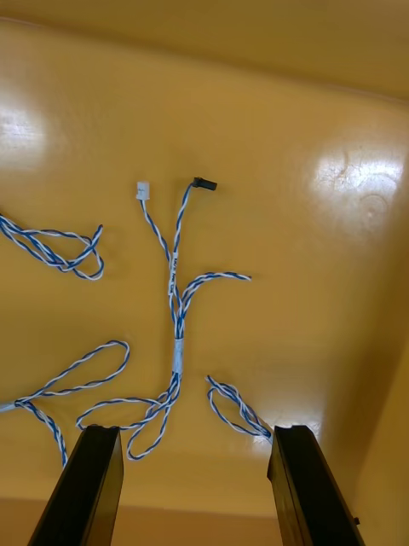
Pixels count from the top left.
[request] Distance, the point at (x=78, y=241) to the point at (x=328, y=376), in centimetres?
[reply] 16.2 cm
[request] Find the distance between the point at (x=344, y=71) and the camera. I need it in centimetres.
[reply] 15.3 cm
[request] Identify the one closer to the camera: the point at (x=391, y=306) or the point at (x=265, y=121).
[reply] the point at (x=265, y=121)
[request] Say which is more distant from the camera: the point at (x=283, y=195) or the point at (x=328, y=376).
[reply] the point at (x=328, y=376)
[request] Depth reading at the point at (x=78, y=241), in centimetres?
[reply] 16.9 cm
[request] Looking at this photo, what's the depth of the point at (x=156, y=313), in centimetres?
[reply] 18.4 cm
